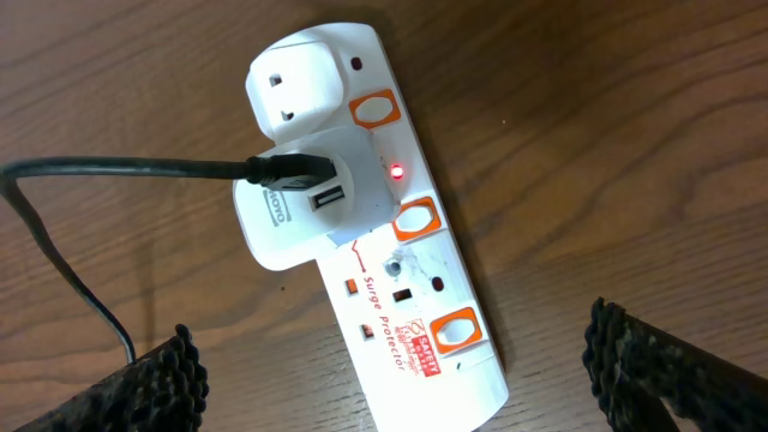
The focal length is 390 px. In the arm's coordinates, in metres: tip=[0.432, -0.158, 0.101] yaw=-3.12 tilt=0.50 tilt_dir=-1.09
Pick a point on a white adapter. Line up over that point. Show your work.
White adapter: pixel (321, 88)
Going straight down, the gripper lands at: (424, 292)
Gap right in the image ≈ -0.047 m
Gap up in the image ≈ 0.094 m
Image right, in the arm's axes = (cos(yaw), sin(yaw)) = (cos(-3.12), sin(-3.12)) = (-1.000, -0.022)
Image up, in the arm's axes = (-sin(yaw), cos(yaw)) = (0.022, -1.000)
Move = gap right × image right + gap up × image up = -0.047 × (-1.000, -0.022) + 0.094 × (0.022, -1.000) = (0.049, -0.093) m
Target = tip + move = (0.432, -0.158) + (0.049, -0.093) = (0.481, -0.251) m
Length of the move = √(0.049² + (-0.093)²) = 0.105 m
Lined up before the move (within 0.02 m)? 0.105 ≥ 0.02, so no
